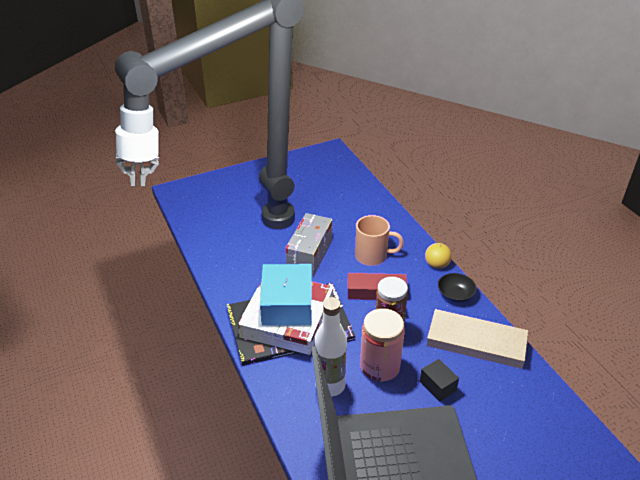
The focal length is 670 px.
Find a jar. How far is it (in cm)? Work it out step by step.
Location: (382, 345)
Edges: (379, 380), (384, 309)
Size in pixels = √((384 − 379)² + (380 − 309)²) = 71 px
Physical size ≈ 14.5 cm
Depth = focal length × physical size ÷ size in pixels = 670 × 14.5 ÷ 71 = 136.8 cm
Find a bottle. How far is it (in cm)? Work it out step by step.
Location: (332, 346)
Edges: (316, 346), (346, 346)
Size in pixels = 346 − 316 = 30 px
Physical size ≈ 5.5 cm
Depth = focal length × physical size ÷ size in pixels = 670 × 5.5 ÷ 30 = 122.8 cm
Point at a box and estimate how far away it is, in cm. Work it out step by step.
Location: (288, 297)
Edges: (286, 264), (286, 324)
Size in pixels = 324 − 264 = 60 px
Physical size ≈ 13.1 cm
Depth = focal length × physical size ÷ size in pixels = 670 × 13.1 ÷ 60 = 146.3 cm
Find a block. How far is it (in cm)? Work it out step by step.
Location: (439, 379)
Edges: (425, 366), (452, 393)
Size in pixels = √((452 − 425)² + (393 − 366)²) = 38 px
Physical size ≈ 7.2 cm
Depth = focal length × physical size ÷ size in pixels = 670 × 7.2 ÷ 38 = 126.9 cm
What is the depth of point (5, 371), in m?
2.364
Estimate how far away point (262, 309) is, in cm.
134.2
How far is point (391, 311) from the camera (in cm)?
130.2
